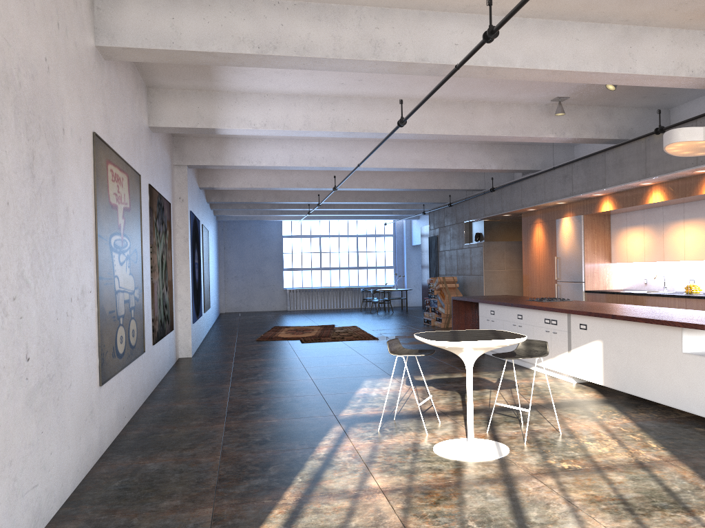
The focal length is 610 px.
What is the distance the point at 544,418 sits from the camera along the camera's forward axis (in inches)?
236

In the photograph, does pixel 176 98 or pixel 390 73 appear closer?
pixel 390 73

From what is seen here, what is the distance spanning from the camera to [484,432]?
18.2 ft

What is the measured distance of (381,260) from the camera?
2522cm

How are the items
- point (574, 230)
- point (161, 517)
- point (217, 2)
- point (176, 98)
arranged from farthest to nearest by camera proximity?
1. point (574, 230)
2. point (176, 98)
3. point (217, 2)
4. point (161, 517)

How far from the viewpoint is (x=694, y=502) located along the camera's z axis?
3806 mm

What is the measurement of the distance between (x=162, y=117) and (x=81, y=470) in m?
5.11

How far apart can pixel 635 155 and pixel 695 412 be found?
4.59 m

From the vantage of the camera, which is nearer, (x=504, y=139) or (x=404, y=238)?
(x=504, y=139)

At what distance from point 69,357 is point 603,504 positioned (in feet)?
12.1

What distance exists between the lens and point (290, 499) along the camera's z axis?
4.00 meters

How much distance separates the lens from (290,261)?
24.4 metres

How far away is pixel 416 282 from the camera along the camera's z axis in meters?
25.0

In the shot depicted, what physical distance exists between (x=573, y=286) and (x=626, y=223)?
1501 millimetres

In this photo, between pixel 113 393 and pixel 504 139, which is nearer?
pixel 113 393

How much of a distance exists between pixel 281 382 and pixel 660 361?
473 cm

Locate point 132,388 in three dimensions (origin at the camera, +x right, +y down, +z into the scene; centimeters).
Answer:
(-262, 119, 651)

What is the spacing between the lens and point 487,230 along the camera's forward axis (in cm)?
1493

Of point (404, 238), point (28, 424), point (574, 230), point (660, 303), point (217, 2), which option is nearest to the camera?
point (28, 424)

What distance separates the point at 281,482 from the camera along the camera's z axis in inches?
171

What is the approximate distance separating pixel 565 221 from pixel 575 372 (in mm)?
4842

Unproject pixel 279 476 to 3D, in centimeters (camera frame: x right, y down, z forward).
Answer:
(-72, 146, 447)

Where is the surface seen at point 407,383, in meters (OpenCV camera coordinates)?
(0.38, 1.40, 7.98)
